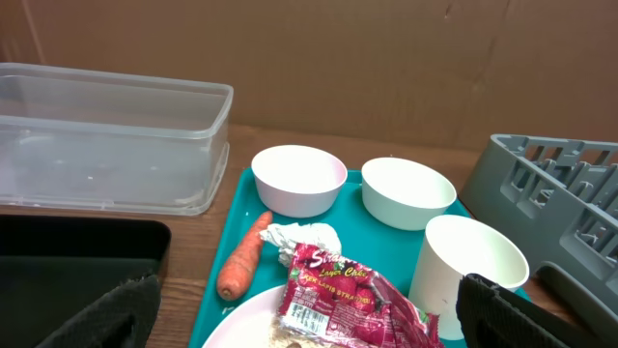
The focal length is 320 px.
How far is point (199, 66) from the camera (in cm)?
55.3
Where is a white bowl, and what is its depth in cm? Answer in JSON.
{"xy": [301, 174], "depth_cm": 43.2}
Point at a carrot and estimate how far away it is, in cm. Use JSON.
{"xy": [235, 279], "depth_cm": 25.7}
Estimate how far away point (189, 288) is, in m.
0.279
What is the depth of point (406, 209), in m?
0.350
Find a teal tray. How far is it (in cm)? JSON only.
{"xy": [380, 246], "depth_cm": 35.7}
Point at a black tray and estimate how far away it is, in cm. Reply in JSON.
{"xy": [70, 256], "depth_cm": 28.7}
